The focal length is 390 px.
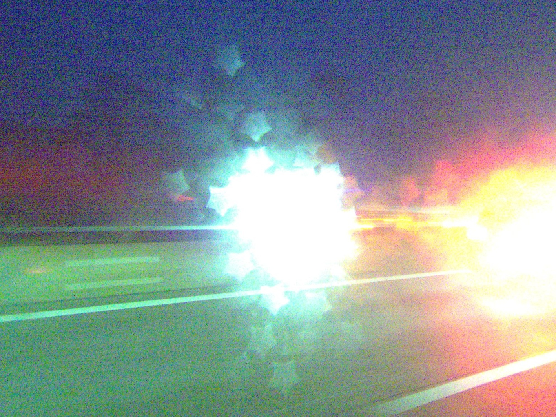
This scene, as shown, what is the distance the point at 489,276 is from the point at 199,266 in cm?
474

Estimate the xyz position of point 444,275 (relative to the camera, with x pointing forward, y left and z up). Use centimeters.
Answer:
(529, -235, -90)

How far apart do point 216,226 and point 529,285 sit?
7204mm

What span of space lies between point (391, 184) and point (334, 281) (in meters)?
20.4

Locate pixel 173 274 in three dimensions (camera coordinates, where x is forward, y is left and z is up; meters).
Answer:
(6.89, 1.82, -1.10)

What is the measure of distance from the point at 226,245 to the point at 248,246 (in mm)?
461

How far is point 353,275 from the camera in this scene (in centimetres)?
814

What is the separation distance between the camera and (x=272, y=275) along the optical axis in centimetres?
763

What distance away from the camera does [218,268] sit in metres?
7.25

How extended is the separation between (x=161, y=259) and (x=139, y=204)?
35429mm

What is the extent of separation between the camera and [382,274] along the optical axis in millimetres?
8082

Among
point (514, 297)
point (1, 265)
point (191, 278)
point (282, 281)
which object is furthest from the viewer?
point (282, 281)

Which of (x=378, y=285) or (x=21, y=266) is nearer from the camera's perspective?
(x=21, y=266)

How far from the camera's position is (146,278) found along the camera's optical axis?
21.8ft

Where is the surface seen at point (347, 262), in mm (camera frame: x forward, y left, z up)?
(8488, -1541, -1142)

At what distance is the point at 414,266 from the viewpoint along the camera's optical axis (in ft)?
18.7

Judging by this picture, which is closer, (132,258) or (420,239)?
(420,239)

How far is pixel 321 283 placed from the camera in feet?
23.7

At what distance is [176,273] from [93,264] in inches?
51.4

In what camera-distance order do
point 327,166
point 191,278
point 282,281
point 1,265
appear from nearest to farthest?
1. point 1,265
2. point 191,278
3. point 282,281
4. point 327,166

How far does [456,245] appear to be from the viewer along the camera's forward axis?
5.22m

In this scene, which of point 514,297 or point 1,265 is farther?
point 1,265

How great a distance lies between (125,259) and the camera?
262 inches
